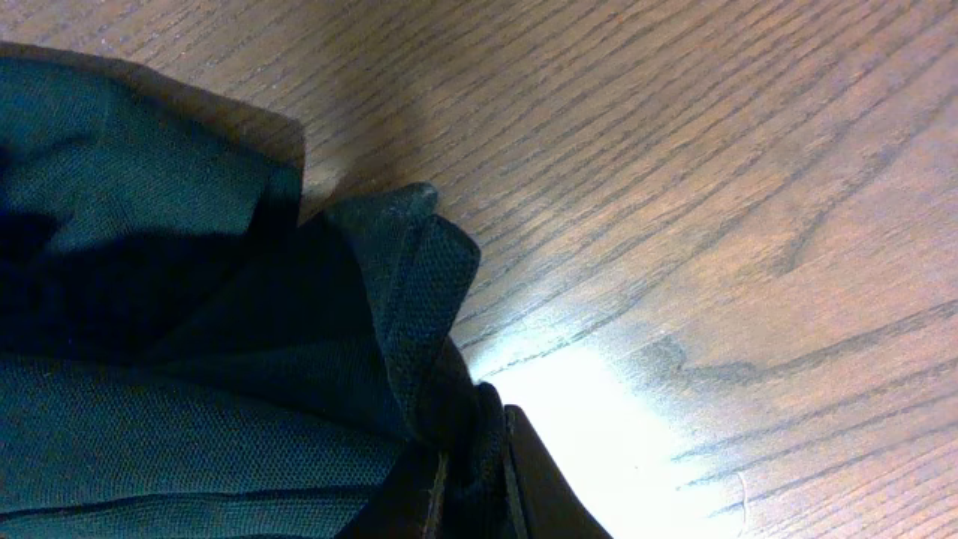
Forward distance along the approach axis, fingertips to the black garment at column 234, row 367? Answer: About 4.1 cm.
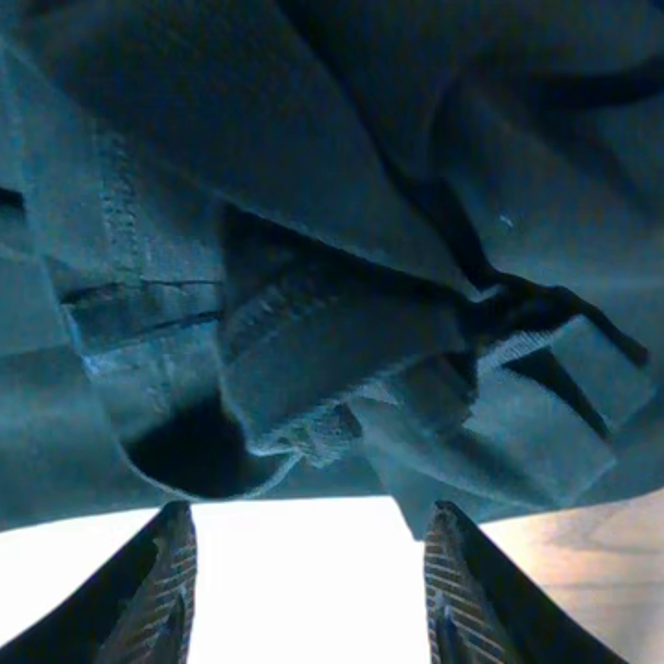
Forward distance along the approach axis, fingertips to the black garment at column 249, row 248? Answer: About 2.2 cm.
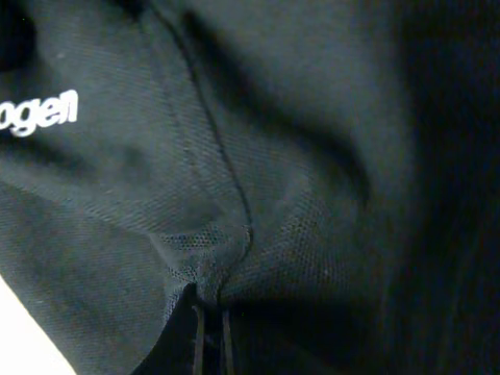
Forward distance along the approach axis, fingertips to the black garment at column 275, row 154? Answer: About 1.3 cm.
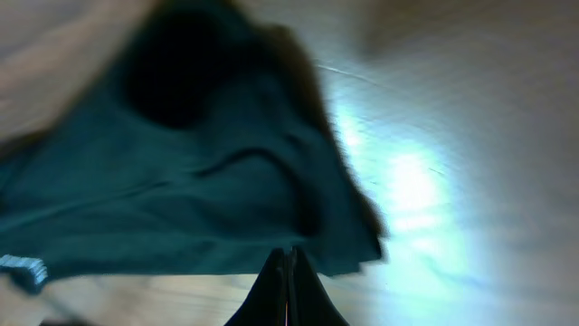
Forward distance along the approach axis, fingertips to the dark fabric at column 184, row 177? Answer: About 9.4 cm.
